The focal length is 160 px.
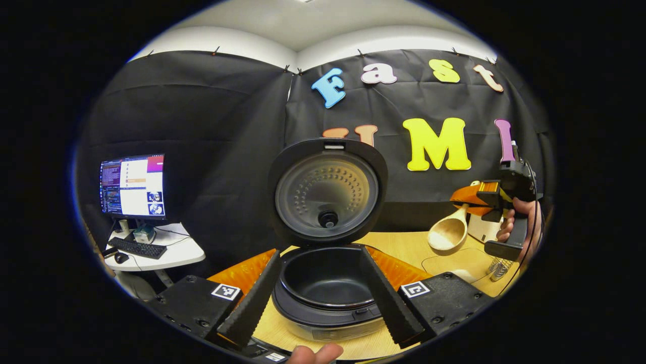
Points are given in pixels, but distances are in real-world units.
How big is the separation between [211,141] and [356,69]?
3.278 ft

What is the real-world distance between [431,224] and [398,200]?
0.22 m

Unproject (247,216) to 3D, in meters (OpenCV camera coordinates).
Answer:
(-0.437, 0.217, 0.855)

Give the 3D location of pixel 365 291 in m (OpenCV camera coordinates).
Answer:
(0.092, 0.254, 0.255)

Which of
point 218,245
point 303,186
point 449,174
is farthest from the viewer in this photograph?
point 218,245

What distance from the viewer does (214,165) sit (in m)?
0.72

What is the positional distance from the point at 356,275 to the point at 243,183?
78.6 cm

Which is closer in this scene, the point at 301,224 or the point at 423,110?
the point at 301,224

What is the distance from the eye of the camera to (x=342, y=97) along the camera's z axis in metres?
0.83

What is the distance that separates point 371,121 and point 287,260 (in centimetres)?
80.1

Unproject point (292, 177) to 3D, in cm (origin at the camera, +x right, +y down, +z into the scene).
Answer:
(-4.5, -1.2, 25.0)

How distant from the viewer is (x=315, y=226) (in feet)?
1.00

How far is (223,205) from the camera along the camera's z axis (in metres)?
0.76

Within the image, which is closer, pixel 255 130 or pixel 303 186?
pixel 303 186

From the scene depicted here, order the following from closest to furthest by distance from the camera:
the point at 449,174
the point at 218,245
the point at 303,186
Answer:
the point at 303,186 < the point at 449,174 < the point at 218,245

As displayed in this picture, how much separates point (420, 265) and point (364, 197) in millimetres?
362

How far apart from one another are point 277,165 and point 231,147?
0.73 meters

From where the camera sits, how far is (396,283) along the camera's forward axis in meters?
0.08

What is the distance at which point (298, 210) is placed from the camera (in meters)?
0.28

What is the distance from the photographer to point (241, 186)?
831 mm

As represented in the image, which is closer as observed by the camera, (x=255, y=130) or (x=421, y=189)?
(x=421, y=189)

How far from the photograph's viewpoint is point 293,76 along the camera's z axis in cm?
97.9

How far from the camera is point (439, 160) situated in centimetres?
57.6
